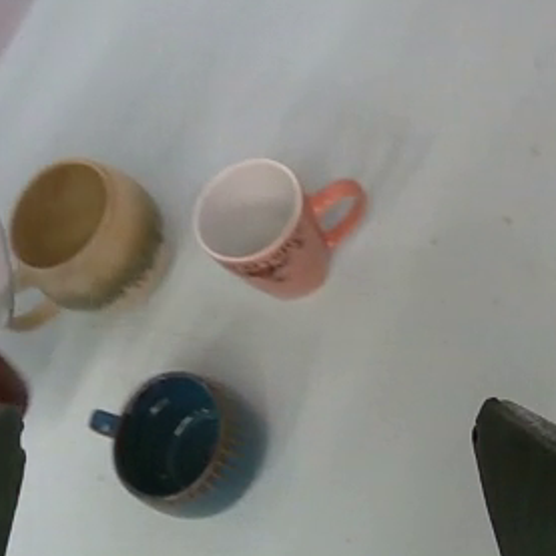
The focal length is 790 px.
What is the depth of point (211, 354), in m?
0.54
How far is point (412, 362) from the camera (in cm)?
48.0
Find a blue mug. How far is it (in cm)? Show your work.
Position in the image: (185, 436)
Edge pixels: (147, 381), (223, 509)
Span in the image = sqrt((223 - 147)**2 + (509 - 381)**2) = 149 px
True span ~ 9.0 cm
Depth = focal length * true span / span in the image = 790 * 9.0 / 149 = 47.7 cm
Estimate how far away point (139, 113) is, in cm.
65.1
